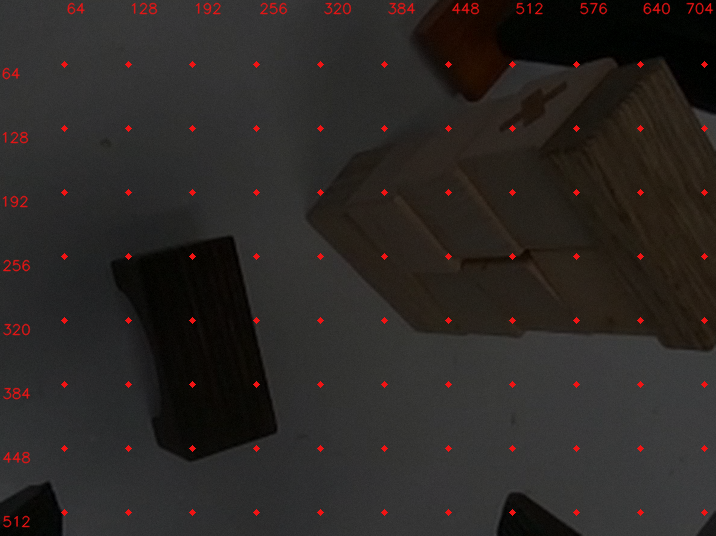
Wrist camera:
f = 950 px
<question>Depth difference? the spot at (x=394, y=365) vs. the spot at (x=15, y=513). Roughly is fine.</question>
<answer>21 cm.</answer>
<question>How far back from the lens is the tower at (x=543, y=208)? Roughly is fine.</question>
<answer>22 cm.</answer>
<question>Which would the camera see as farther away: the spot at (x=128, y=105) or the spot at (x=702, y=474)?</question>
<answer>The spot at (x=702, y=474).</answer>
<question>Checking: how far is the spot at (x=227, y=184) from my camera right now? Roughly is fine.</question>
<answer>30 cm.</answer>
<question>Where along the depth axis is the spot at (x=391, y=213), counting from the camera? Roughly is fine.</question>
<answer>27 cm.</answer>
